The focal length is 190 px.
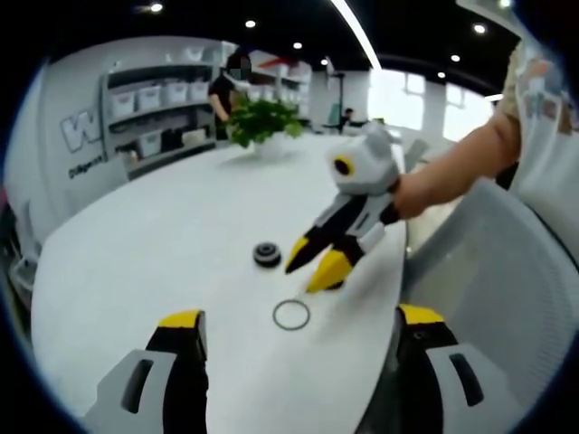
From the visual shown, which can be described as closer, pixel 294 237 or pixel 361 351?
pixel 361 351

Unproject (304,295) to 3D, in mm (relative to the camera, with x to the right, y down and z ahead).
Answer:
(10, 95, 239)

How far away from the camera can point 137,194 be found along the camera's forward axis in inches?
22.12

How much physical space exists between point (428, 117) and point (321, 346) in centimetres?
532.4

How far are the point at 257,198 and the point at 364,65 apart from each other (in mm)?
5358

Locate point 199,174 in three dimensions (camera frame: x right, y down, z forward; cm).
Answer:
(-38.8, -19.0, 68.6)

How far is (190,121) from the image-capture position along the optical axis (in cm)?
217.5

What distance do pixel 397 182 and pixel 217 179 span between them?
58.7 cm

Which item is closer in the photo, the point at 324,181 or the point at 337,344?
the point at 337,344

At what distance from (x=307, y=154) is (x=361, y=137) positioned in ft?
2.483

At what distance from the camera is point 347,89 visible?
4066mm

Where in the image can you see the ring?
(290, 315)

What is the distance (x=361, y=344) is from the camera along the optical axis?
17.5 cm

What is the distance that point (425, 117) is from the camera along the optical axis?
3.451 m

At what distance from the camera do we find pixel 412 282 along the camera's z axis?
26.6 centimetres

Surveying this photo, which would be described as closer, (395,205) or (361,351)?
(361,351)

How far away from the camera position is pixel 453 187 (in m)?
0.199

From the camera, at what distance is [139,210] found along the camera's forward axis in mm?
448
